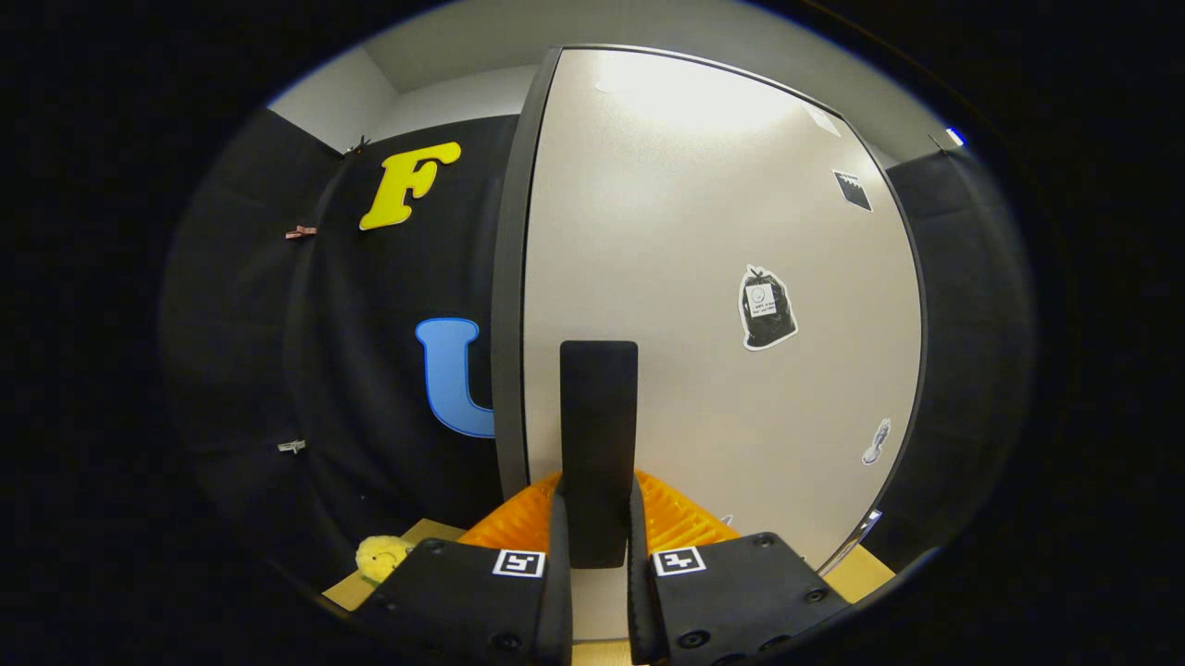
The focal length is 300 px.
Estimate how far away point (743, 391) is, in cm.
15.6
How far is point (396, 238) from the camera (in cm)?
59.4
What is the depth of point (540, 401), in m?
0.149
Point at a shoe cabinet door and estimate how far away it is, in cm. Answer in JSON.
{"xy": [704, 277], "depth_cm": 15.2}
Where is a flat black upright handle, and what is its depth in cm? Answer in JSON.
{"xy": [598, 408], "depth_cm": 11.7}
